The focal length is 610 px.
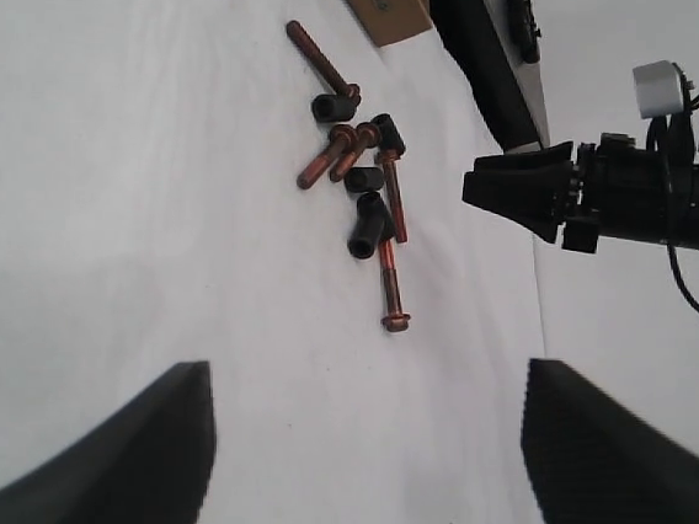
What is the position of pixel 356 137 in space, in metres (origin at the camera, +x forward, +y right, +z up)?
(0.392, 0.004, 0.081)

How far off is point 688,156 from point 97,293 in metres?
0.297

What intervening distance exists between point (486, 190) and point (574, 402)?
11.55 inches

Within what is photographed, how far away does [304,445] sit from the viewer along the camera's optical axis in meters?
0.300

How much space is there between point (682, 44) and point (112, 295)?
1023 millimetres

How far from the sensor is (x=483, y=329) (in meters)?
0.625

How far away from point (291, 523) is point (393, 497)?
0.362 ft

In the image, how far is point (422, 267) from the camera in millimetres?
501

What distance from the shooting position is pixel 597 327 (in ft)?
2.837

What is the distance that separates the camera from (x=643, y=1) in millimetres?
1014

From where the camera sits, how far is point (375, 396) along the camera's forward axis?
14.88 inches

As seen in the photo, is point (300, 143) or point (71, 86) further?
point (300, 143)

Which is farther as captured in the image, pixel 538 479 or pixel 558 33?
pixel 558 33

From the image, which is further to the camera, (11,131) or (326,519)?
(326,519)

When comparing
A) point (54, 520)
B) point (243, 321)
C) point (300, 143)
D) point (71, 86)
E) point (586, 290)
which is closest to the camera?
point (54, 520)

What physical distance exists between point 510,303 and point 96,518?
719 millimetres

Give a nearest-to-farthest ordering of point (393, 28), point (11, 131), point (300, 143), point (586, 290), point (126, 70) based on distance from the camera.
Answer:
point (11, 131)
point (126, 70)
point (300, 143)
point (393, 28)
point (586, 290)

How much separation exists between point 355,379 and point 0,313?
0.215 metres

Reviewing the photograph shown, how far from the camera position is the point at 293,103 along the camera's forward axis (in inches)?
14.05

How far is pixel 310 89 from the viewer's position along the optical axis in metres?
0.380

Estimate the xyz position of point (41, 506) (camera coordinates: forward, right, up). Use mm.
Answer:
(72, -35, -28)

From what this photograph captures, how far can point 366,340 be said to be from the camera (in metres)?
0.382

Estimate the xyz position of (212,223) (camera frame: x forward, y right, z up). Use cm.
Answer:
(26.9, -6.0, 1.7)
